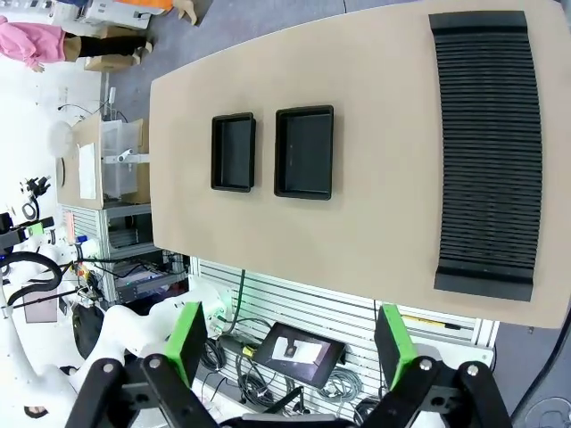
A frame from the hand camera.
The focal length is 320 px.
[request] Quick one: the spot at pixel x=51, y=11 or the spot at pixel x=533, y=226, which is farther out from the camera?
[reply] The spot at pixel x=51, y=11.
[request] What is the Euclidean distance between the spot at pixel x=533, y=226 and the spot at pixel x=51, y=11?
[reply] Approx. 372 centimetres.
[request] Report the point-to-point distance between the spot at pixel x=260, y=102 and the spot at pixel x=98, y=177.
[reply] Approx. 141 centimetres.
